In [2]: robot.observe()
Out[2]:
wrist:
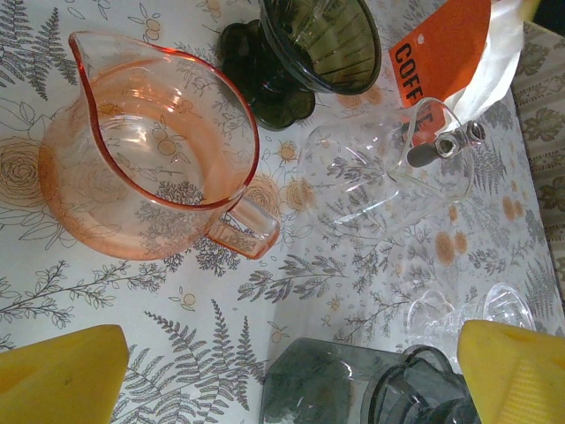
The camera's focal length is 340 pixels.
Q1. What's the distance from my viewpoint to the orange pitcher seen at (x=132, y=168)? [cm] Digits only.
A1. 21.8

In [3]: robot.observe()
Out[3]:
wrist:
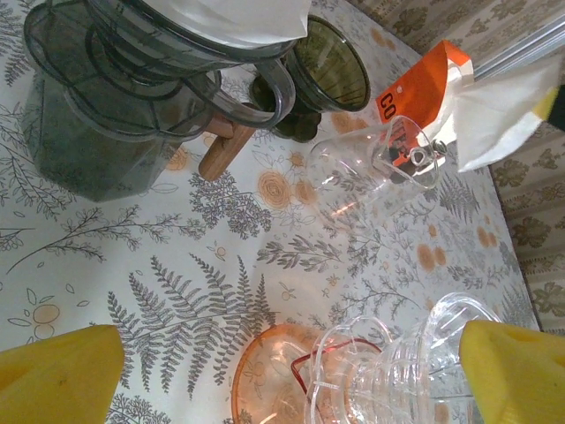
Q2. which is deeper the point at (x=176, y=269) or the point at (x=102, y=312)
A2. point at (x=176, y=269)

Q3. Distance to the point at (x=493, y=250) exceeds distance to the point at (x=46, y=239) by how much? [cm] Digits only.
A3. 41.7

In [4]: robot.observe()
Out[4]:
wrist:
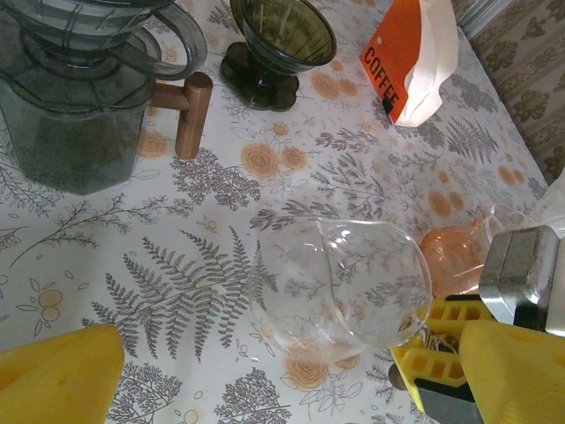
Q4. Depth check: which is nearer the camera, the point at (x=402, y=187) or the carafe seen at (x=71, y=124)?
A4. carafe seen at (x=71, y=124)

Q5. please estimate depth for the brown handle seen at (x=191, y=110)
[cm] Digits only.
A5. 24.6

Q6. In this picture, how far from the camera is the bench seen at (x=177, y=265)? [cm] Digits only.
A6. 26.9

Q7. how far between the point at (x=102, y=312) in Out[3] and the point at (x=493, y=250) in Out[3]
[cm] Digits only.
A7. 64.8

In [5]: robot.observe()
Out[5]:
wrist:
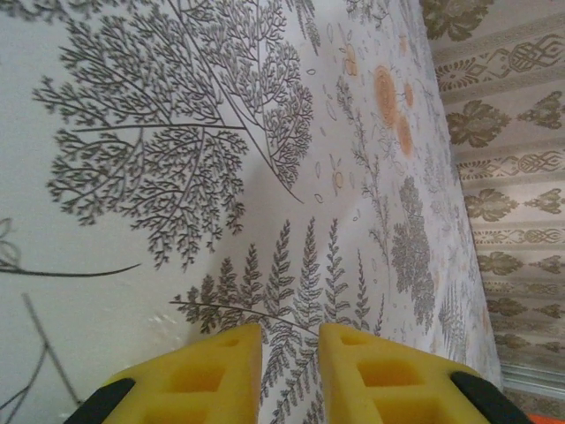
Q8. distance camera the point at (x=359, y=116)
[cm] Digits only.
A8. 18.7

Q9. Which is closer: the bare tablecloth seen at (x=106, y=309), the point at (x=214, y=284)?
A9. bare tablecloth seen at (x=106, y=309)

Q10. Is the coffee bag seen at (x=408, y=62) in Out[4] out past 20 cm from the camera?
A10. yes

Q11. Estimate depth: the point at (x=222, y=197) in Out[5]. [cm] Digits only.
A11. 10.2

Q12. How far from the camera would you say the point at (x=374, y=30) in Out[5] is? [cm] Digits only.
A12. 21.3

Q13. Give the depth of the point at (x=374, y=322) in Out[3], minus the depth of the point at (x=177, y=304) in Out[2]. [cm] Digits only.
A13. 15.5

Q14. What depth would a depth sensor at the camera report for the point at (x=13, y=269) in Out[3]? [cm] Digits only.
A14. 19.9

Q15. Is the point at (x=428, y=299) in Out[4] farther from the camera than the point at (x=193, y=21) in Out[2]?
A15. no

